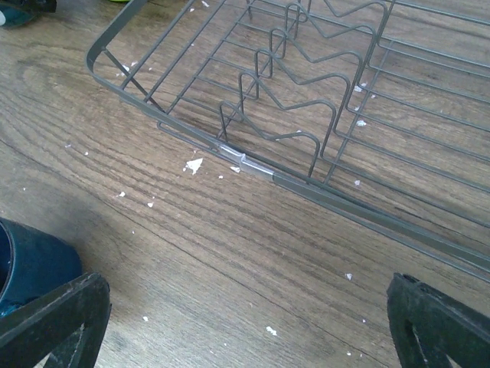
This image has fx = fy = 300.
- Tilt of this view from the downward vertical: 22°
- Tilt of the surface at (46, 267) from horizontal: 86°
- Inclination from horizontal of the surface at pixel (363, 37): 1°
